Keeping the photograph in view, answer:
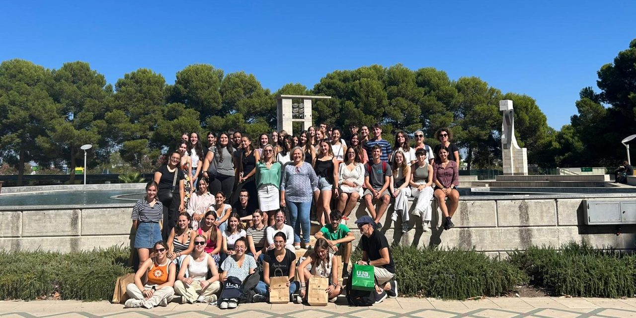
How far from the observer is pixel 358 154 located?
22.1ft

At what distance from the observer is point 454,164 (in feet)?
21.7

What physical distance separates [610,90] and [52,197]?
3928 centimetres

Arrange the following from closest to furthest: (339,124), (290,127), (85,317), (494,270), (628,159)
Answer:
1. (85,317)
2. (494,270)
3. (290,127)
4. (628,159)
5. (339,124)

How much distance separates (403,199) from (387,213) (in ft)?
1.36

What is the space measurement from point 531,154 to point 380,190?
4055 centimetres

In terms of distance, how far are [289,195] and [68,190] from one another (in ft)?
85.9

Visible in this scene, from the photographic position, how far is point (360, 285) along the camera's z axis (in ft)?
16.1

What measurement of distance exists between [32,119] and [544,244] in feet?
139

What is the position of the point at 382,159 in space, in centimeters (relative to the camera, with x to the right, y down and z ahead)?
(109, 0, 716)

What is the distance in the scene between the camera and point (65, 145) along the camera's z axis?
3831 centimetres

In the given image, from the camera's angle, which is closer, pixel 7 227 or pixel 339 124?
pixel 7 227

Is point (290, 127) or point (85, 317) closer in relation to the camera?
point (85, 317)

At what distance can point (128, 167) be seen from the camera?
43.5 meters

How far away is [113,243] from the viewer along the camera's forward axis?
21.8 feet

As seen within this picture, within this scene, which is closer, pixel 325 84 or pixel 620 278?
pixel 620 278

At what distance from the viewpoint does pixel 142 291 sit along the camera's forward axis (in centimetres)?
509

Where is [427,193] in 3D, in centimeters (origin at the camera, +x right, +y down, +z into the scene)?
(165, 52, 641)

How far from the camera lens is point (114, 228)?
262 inches

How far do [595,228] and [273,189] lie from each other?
5066mm

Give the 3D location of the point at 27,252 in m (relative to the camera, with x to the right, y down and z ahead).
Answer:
(-4.41, 1.41, 6.40)

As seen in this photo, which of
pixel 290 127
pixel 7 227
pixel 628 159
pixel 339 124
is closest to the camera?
pixel 7 227

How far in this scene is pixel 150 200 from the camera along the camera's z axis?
18.9 ft
